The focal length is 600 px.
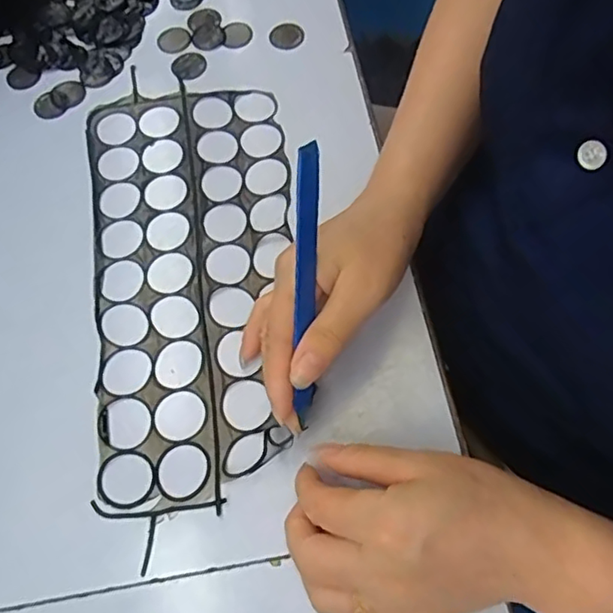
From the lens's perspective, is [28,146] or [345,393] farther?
[28,146]

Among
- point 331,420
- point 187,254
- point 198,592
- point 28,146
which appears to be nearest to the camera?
point 198,592

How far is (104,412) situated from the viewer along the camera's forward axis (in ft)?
1.195

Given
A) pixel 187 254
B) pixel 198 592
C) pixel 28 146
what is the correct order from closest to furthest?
pixel 198 592, pixel 187 254, pixel 28 146

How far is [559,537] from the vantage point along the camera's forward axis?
0.854 ft

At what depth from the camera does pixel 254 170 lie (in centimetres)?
43.1

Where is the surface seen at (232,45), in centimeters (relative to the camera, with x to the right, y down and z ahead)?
(-6.0, -21.2, 48.4)

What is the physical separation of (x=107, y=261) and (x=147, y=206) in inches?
1.95

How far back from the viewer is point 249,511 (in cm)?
33.7

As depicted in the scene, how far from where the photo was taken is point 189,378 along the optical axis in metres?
0.372

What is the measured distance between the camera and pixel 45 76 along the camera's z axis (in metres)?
0.477

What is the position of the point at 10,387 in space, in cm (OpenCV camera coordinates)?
(-19.1, 5.2, 38.3)

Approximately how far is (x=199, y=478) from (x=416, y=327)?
0.159m

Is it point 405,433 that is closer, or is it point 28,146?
point 405,433

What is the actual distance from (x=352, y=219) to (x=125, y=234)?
18.0cm

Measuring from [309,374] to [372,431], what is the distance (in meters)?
0.074

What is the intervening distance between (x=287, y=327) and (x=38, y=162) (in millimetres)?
265

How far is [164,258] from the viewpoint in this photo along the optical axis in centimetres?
40.7

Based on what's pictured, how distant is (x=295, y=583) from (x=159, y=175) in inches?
11.39

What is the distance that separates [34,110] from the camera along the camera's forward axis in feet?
1.529

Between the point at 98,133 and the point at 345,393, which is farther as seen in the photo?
the point at 98,133

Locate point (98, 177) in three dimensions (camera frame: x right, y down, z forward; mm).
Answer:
(-152, -94, 437)

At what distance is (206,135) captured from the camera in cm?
44.7
